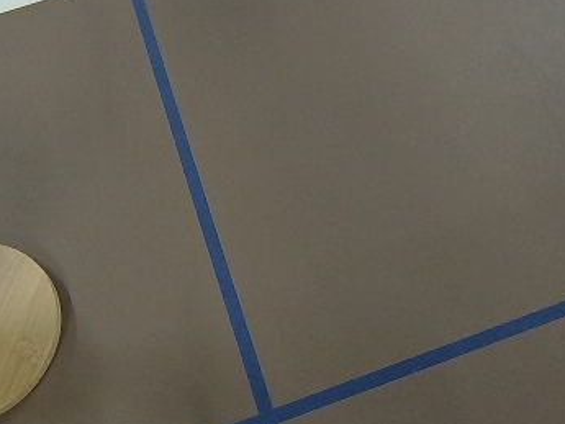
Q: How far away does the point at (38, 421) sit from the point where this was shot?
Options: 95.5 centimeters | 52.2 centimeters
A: 52.2 centimeters
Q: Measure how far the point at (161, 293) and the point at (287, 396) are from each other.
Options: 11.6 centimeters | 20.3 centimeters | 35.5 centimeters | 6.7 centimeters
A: 11.6 centimeters
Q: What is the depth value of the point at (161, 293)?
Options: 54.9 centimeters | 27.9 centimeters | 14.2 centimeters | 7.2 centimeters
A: 54.9 centimeters
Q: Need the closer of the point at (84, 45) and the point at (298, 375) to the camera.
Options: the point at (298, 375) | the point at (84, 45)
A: the point at (298, 375)
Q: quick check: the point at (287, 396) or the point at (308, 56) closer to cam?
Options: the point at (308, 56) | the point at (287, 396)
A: the point at (287, 396)
